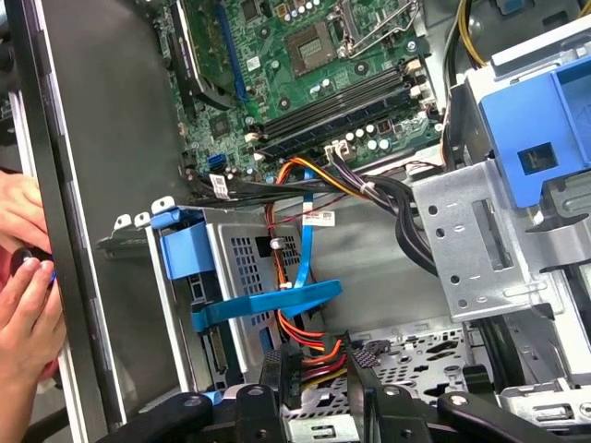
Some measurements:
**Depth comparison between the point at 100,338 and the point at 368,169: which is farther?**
The point at 368,169.

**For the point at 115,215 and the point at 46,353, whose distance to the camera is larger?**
The point at 46,353.

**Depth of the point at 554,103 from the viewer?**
Around 13.1 cm.

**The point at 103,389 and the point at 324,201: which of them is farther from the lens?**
The point at 324,201.

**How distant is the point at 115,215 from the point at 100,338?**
Around 8.7 cm.

